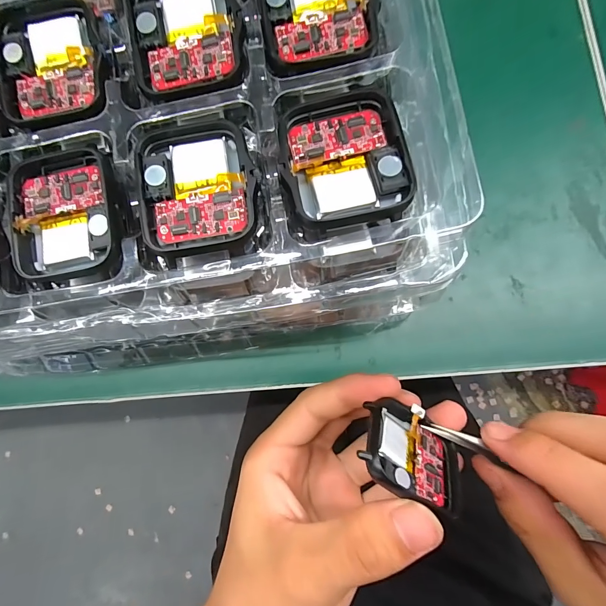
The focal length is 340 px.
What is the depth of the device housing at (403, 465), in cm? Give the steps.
Edges: (366, 403), (454, 516)
Actual span ≈ 5.9 cm
Apparent span = √((454 - 366)² + (516 - 403)²) = 143 px
Distance from the camera = focal length · actual span / apparent span = 340 · 5.9 / 143 = 14.0 cm
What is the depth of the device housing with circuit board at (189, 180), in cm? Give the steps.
Edges: (196, 122), (196, 254)
Actual span ≈ 4.4 cm
Apparent span = 254 - 122 = 132 px
Distance from the camera = focal length · actual span / apparent span = 340 · 4.4 / 132 = 11.3 cm
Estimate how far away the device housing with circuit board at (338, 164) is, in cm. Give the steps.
Edges: (325, 98), (358, 224)
Actual span ≈ 4.2 cm
Apparent span = √((358 - 325)² + (224 - 98)²) = 130 px
Distance from the camera = focal length · actual span / apparent span = 340 · 4.2 / 130 = 11.0 cm
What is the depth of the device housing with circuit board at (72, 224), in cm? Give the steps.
Edges: (63, 152), (63, 283)
Actual span ≈ 4.6 cm
Apparent span = 283 - 152 = 131 px
Distance from the camera = focal length · actual span / apparent span = 340 · 4.6 / 131 = 11.9 cm
